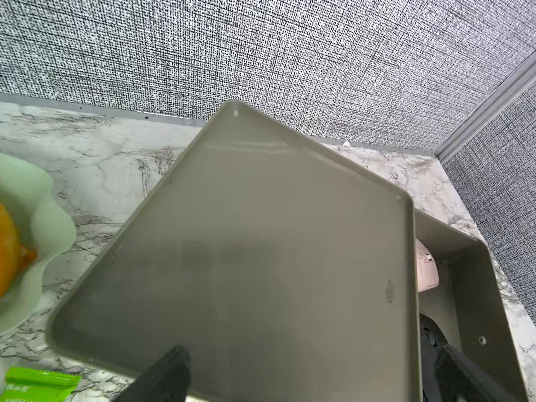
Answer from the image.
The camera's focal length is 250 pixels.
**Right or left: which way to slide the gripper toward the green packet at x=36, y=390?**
left

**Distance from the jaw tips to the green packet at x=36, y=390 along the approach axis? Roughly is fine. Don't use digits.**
seventy-one millimetres

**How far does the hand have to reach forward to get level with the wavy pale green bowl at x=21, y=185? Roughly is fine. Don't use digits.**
one hundred ninety-one millimetres

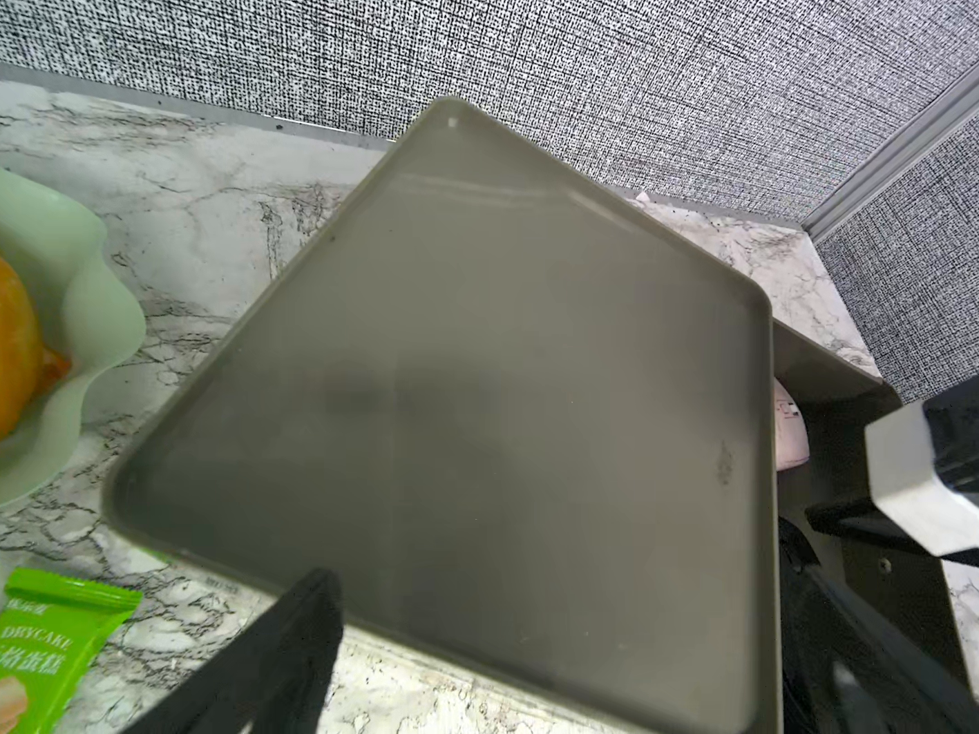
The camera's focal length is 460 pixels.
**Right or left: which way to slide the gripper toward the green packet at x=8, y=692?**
left

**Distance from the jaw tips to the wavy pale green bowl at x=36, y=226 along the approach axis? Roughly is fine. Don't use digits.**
two hundred millimetres

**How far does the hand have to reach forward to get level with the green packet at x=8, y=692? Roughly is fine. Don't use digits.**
fifty-three millimetres

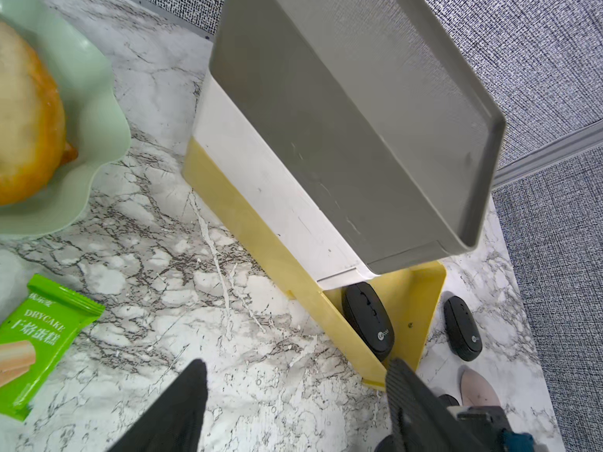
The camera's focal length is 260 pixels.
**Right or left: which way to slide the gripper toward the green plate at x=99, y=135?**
left

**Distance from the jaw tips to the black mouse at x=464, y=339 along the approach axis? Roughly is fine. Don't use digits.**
two hundred twenty-eight millimetres

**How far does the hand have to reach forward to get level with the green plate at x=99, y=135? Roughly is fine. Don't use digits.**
one hundred seventy-three millimetres

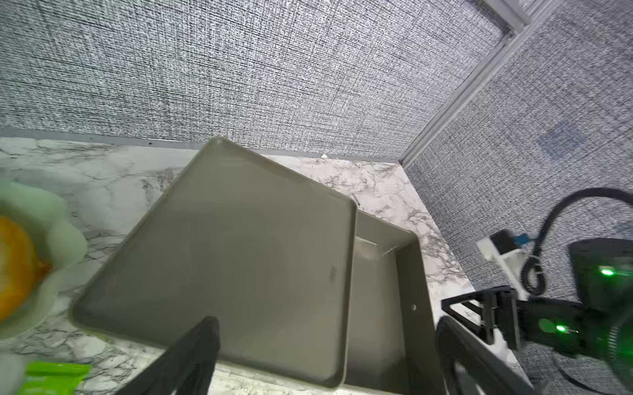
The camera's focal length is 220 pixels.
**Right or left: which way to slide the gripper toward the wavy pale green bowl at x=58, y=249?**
left

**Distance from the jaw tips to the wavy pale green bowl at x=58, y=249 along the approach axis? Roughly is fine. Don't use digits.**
one hundred sixty millimetres

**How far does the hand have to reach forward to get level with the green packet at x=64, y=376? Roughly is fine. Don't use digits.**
seventy-four millimetres

